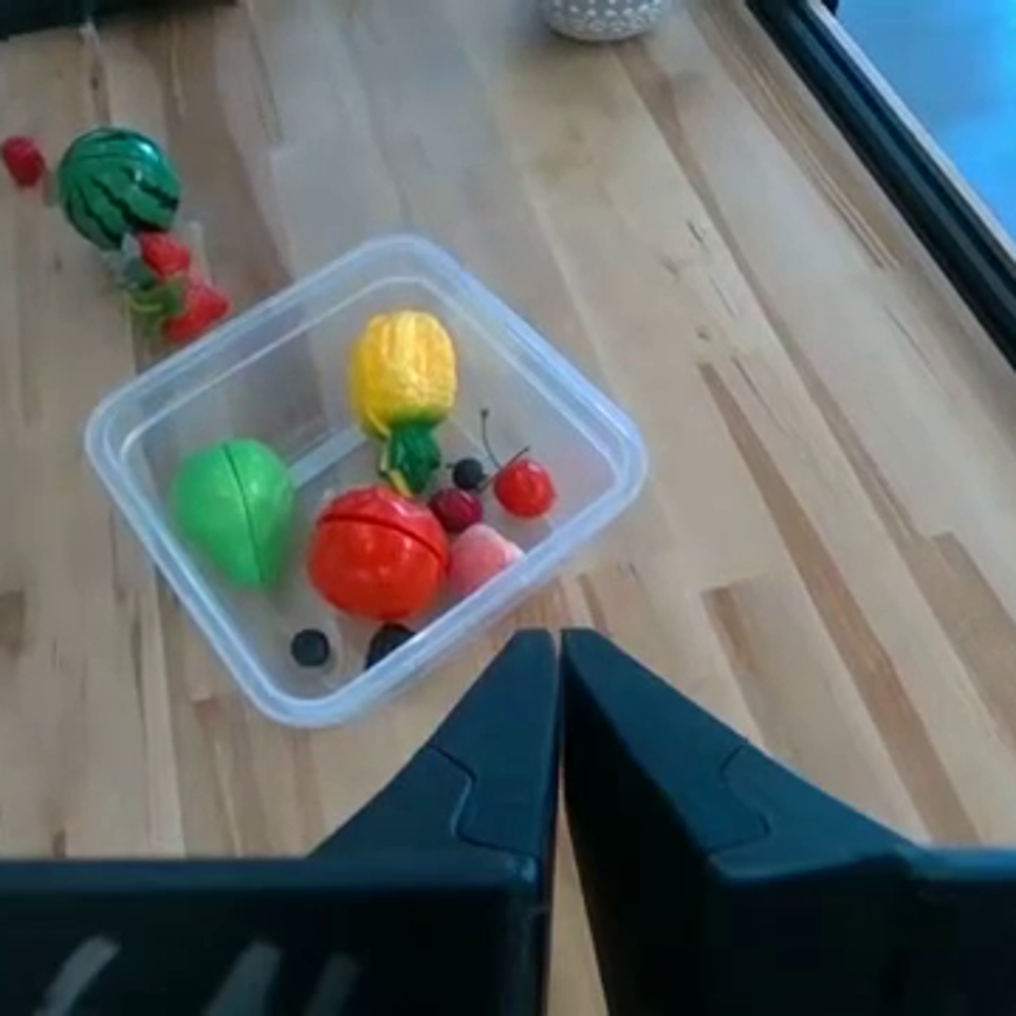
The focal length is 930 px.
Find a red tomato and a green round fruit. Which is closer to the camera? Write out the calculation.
Red tomato: at (382, 540), depth: about 35.0 cm
Green round fruit: at (117, 179), depth: about 45.1 cm
Compare the depths: 35.0 < 45.1
Closer: red tomato
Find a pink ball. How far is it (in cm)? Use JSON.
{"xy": [481, 551], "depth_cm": 37.6}
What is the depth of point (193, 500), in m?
0.377
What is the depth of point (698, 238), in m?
0.482
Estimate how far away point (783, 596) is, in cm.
38.4
